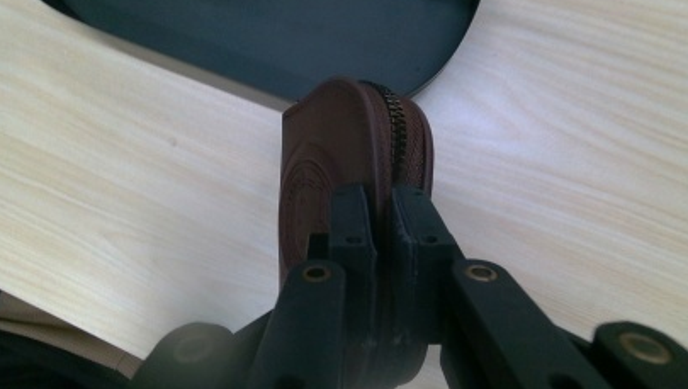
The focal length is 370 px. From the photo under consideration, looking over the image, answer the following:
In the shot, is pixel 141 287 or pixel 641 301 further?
pixel 141 287

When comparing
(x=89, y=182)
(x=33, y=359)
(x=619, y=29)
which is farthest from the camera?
(x=33, y=359)

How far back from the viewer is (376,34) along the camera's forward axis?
0.743ft

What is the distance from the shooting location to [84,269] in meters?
0.259

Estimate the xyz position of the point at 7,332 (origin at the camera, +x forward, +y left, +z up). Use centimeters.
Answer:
(34.7, 31.8, -13.0)

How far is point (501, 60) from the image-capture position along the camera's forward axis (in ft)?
0.724

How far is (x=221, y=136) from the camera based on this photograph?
0.242 metres

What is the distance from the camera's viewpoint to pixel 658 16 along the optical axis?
210 mm

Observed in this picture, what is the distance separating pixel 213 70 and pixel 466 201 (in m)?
0.183

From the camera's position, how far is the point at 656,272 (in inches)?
8.77

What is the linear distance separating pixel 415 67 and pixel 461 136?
5.1cm

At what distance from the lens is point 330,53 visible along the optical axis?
0.756ft

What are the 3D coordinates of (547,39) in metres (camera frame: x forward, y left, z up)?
(0.217, -0.121, 0.092)

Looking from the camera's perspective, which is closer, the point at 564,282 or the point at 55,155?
the point at 564,282

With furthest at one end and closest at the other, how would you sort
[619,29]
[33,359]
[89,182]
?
[33,359]
[89,182]
[619,29]

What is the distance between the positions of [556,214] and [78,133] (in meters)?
0.319

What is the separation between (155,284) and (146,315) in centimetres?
2.3

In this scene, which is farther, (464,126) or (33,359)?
(33,359)

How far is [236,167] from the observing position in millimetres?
242

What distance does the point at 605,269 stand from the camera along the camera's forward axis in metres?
0.225

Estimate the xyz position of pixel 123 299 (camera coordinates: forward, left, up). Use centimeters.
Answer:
(25.7, 15.5, -7.4)

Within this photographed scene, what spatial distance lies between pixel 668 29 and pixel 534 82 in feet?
0.253
